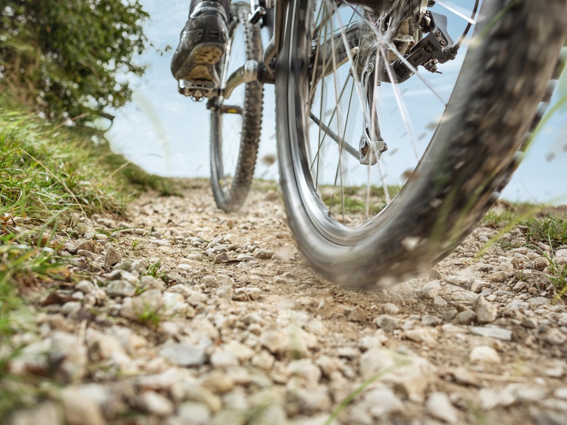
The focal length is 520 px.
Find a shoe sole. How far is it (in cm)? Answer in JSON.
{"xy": [202, 63], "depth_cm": 99.4}
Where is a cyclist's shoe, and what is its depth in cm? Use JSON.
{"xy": [201, 49], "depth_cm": 93.5}
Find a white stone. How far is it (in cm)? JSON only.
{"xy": [81, 411], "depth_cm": 31.7}
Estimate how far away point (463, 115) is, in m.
0.42
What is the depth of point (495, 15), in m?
0.40
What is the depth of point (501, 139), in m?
0.41
